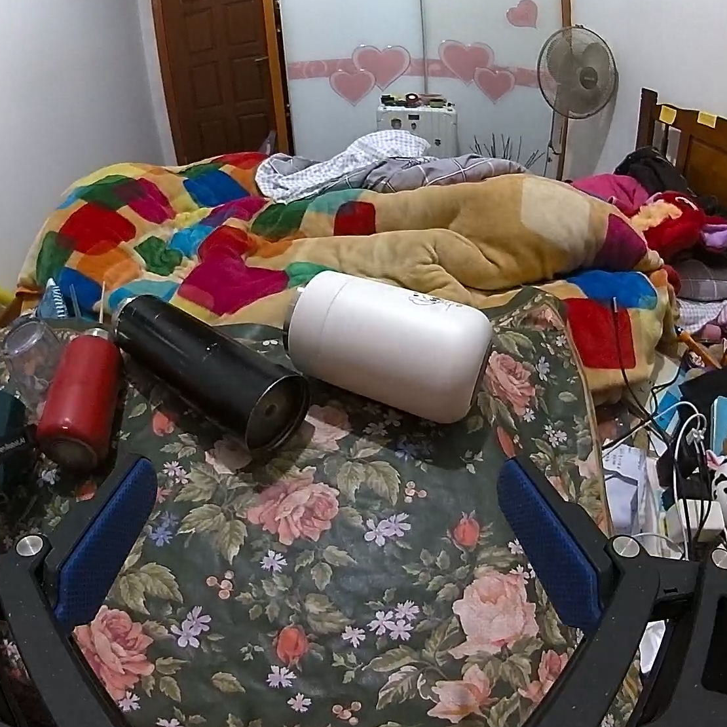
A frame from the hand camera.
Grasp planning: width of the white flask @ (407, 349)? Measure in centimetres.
About 7.8 centimetres.

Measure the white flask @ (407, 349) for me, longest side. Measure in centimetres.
About 13.3 centimetres.

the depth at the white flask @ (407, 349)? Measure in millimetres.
About 249 millimetres.

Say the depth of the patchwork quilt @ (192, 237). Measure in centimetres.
About 80.4 centimetres.

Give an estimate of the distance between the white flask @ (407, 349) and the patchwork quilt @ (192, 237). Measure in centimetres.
About 68.5 centimetres.

